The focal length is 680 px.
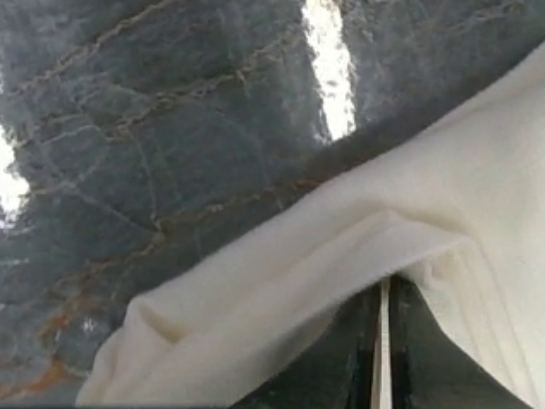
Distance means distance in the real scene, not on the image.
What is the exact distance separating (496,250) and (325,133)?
0.05 m

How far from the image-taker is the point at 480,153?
0.478 feet

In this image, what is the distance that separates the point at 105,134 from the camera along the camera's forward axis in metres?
0.13

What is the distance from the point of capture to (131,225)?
0.466ft

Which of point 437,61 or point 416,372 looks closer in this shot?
point 416,372

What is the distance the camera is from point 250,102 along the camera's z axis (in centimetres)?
13.6

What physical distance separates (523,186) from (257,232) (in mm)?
62

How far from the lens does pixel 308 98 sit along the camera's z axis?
137 millimetres

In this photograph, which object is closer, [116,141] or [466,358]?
[466,358]

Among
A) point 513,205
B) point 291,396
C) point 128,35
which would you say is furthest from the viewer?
point 513,205

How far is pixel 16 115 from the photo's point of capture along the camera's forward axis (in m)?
0.13

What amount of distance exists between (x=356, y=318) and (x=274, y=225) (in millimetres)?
36

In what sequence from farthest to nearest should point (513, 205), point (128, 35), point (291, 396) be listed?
point (513, 205)
point (128, 35)
point (291, 396)

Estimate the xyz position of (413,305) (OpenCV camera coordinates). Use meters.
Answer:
(0.027, 0.019, 0.125)

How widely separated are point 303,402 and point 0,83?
0.266ft

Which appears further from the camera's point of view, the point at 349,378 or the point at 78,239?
the point at 78,239

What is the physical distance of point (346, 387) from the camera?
0.09m

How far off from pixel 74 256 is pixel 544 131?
0.10 metres

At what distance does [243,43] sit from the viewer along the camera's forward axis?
13.1 cm

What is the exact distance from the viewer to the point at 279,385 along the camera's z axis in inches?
3.56

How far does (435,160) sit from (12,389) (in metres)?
0.10

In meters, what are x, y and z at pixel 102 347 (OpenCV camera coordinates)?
(-0.036, 0.031, 0.152)

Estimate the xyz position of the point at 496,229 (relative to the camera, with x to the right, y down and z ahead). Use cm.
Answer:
(5.3, 0.6, 15.5)
